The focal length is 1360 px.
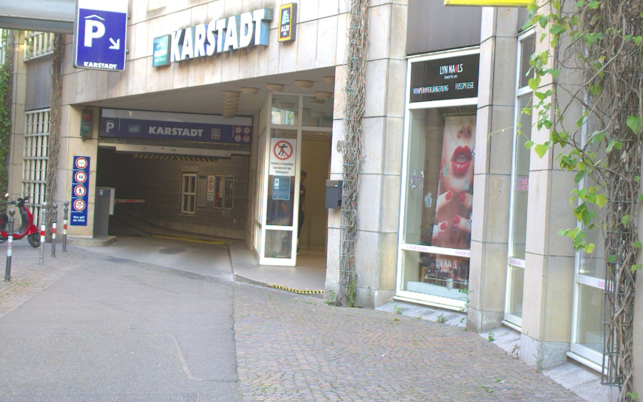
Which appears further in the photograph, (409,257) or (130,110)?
(130,110)

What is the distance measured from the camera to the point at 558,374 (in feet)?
38.3

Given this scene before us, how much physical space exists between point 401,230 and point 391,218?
209 mm

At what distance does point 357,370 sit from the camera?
38.2 feet

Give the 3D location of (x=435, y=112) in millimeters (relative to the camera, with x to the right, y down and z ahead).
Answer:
(1480, -1144, 17665)

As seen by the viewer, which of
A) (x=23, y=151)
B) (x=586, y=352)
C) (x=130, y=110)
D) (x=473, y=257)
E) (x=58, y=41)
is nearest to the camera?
(x=586, y=352)

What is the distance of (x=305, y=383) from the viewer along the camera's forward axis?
35.3 feet

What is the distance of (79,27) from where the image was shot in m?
30.8

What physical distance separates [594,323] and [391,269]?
19.9 feet

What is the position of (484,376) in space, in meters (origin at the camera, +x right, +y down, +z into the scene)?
(1.39, 1.48, 11.60)

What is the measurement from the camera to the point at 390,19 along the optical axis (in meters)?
17.8

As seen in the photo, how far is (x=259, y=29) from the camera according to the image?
70.3 ft

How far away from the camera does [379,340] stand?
14068mm

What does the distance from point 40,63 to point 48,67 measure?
0.98 metres

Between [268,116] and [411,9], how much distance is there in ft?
39.9

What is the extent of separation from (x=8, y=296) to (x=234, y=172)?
59.0 ft

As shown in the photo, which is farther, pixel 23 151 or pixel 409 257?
pixel 23 151

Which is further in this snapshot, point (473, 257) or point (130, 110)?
point (130, 110)

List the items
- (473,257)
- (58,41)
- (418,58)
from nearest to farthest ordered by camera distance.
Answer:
(473,257) → (418,58) → (58,41)

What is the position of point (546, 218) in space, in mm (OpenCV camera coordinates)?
(2031, 157, 12271)

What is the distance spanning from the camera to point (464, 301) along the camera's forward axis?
1637 cm

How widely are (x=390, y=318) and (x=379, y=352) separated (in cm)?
363

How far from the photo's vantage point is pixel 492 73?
15.4 meters
